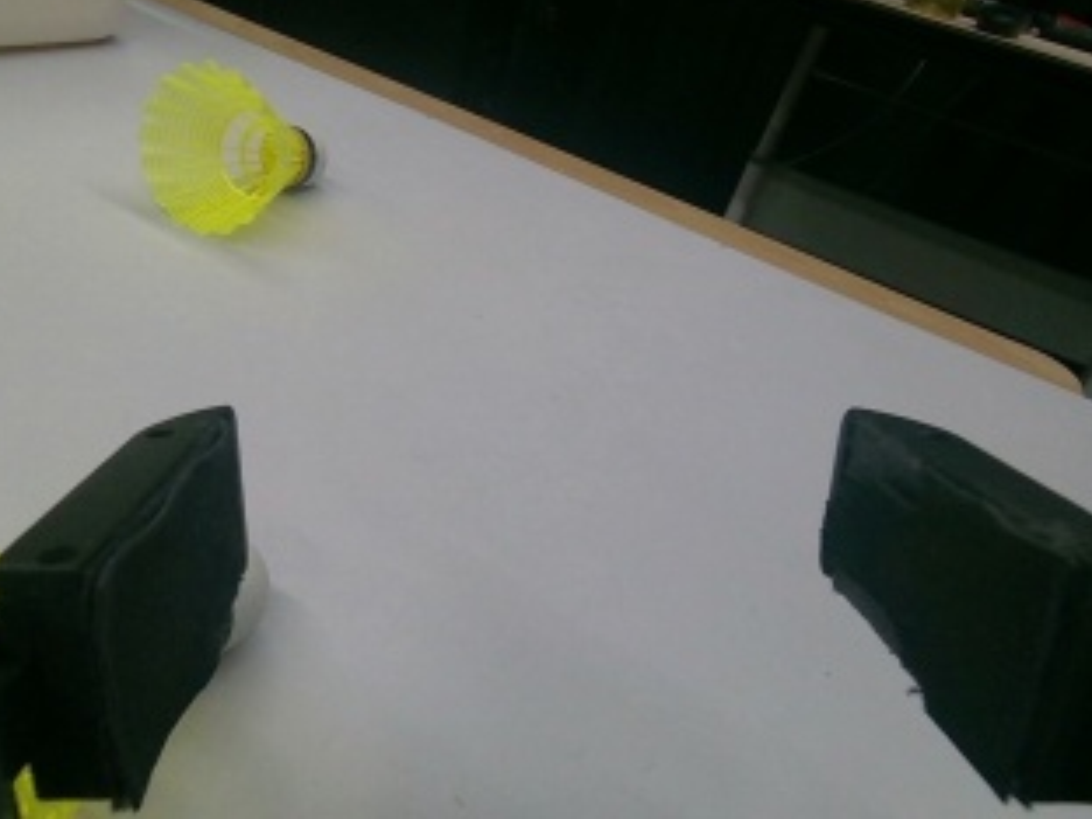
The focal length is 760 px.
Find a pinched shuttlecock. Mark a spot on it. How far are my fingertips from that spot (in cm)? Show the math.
Where the fingertips would meet: at (527, 457), depth: about 11.2 cm
Pinched shuttlecock: at (229, 155), depth: about 31.2 cm
Ahead = object depth - fingertip depth = 31.2 - 11.2 = 20.0 cm
Right of the fingertips: about -10.6 cm
Down from the fingertips: about -10.9 cm
Distance = sqrt(ahead^2 + right^2 + down^2) = sqrt(20.0^2 + (-10.6)^2 + (-10.9)^2) = 25.1 cm
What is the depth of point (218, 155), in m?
0.310
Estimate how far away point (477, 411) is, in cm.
25.2
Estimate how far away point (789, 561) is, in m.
0.227
